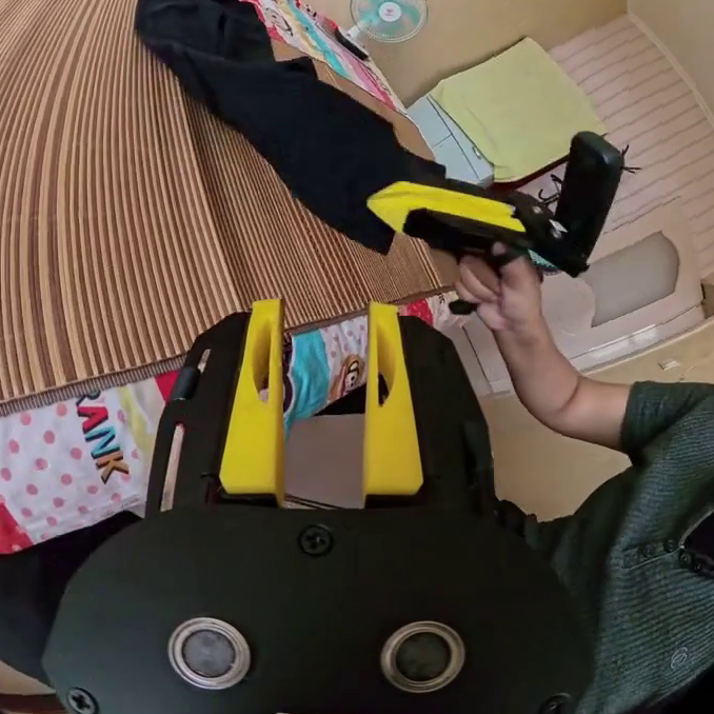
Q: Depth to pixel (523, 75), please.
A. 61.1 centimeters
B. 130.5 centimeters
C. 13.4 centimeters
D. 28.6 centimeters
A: B. 130.5 centimeters
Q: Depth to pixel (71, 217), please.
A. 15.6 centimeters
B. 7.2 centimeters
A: A. 15.6 centimeters
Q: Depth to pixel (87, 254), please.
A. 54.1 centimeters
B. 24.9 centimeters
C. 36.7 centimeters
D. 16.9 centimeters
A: D. 16.9 centimeters
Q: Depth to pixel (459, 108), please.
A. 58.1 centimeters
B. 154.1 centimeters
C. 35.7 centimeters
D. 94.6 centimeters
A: B. 154.1 centimeters
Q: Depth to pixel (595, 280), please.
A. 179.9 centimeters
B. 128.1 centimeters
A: A. 179.9 centimeters
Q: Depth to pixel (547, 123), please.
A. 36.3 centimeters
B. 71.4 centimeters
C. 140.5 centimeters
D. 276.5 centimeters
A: C. 140.5 centimeters
